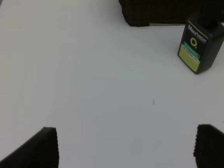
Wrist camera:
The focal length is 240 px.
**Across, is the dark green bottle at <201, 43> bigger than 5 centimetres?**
yes

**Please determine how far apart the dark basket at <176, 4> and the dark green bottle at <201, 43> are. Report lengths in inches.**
About 4.9 inches, straight-line.

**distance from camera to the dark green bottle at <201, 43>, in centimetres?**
Roughly 38.0 centimetres from the viewpoint.

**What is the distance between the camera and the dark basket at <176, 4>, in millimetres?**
465 millimetres from the camera.

